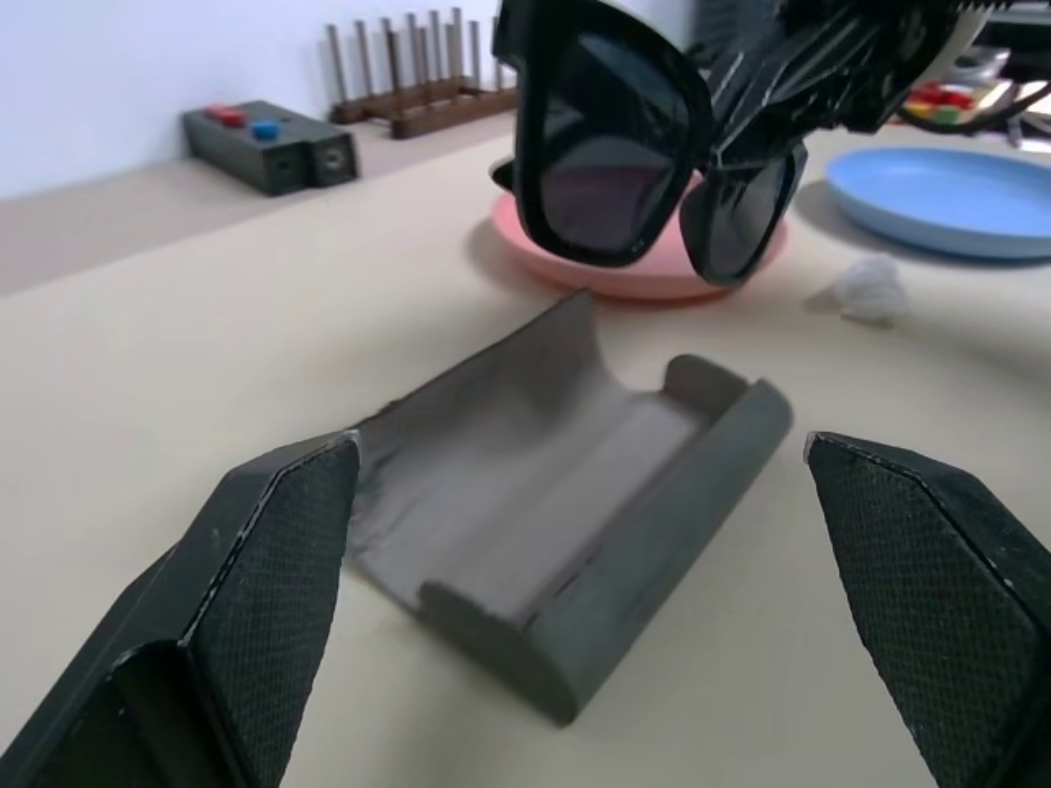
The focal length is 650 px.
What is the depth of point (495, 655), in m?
0.177
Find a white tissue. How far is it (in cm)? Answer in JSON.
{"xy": [871, 294], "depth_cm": 34.5}
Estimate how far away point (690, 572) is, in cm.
21.2
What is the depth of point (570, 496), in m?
0.238
